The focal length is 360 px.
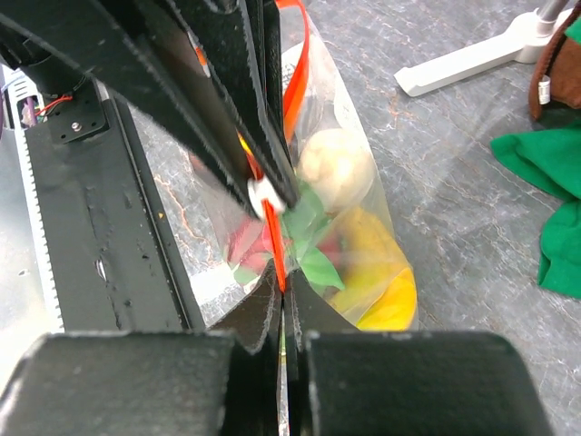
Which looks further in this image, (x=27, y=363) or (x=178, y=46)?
(x=178, y=46)

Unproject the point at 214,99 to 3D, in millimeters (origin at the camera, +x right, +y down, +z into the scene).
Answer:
(-25, -41, 122)

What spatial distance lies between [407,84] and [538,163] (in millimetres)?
166

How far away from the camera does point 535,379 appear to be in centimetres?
31.6

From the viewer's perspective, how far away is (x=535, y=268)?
0.352m

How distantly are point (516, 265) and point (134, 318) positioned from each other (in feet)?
1.281

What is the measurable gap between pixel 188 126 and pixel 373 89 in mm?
393

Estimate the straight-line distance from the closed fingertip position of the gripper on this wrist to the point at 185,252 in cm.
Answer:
26.0

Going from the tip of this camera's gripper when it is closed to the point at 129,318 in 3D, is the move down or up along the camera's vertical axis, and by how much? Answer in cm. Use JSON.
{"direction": "down", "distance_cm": 8.1}

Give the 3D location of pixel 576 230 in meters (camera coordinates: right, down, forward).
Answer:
(0.281, 0.011, 0.342)

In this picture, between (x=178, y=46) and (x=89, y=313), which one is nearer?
(x=178, y=46)

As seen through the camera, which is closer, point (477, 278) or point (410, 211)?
point (477, 278)

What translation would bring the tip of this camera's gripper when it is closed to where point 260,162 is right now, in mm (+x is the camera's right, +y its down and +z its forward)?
(-7, -40, -29)

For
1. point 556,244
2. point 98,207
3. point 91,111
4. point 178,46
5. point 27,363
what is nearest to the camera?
point 27,363

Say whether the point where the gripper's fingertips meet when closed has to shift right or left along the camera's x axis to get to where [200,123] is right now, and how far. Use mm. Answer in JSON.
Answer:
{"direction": "left", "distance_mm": 25}

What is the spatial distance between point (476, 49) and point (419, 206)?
0.220 metres

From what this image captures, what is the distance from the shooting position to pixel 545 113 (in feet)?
1.357

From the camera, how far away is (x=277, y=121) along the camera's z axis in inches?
5.42

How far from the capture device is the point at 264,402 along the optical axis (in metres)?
0.056

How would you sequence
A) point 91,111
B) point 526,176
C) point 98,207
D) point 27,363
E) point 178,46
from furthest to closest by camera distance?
point 91,111, point 98,207, point 526,176, point 178,46, point 27,363

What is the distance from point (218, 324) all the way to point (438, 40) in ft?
1.695

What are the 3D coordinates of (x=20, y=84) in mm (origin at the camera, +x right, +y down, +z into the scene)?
(-379, -191, 496)

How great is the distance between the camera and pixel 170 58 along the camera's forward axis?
0.098 meters

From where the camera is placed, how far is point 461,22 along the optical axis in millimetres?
480

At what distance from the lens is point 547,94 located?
361 mm

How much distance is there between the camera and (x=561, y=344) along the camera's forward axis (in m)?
0.325

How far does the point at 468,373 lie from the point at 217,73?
0.091 metres
